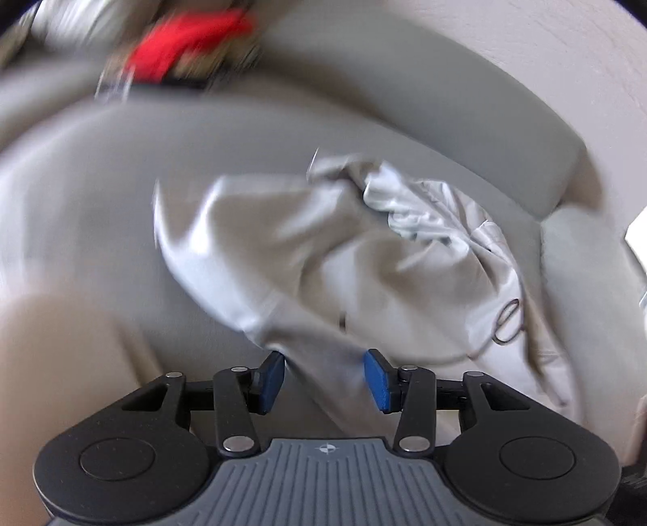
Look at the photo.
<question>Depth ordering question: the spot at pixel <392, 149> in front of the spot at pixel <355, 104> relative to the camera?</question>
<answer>yes</answer>
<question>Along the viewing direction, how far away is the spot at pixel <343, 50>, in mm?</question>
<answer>approximately 507 mm</answer>
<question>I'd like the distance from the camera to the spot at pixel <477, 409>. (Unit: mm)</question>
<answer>approximately 69 mm</answer>
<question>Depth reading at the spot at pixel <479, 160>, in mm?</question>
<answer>approximately 529 mm</answer>
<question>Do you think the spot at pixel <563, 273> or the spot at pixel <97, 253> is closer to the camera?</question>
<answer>the spot at pixel <97, 253></answer>
